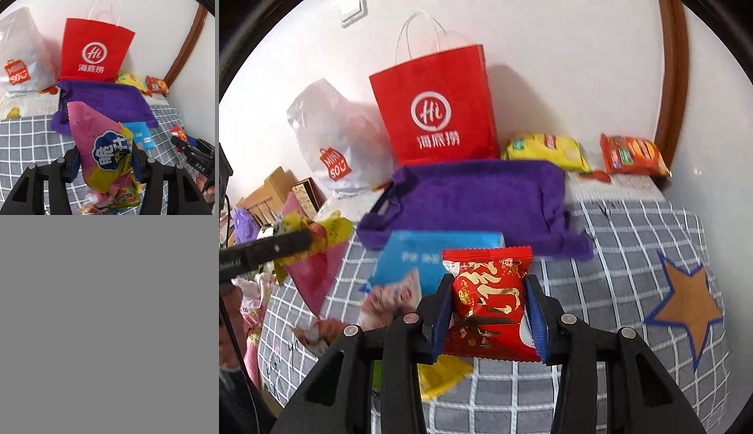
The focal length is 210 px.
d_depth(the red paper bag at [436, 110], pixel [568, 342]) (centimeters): 27.4
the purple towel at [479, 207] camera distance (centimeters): 35.5
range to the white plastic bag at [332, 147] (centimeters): 33.9
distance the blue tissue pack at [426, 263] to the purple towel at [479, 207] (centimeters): 16.5
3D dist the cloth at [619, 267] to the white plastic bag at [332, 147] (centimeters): 59.8
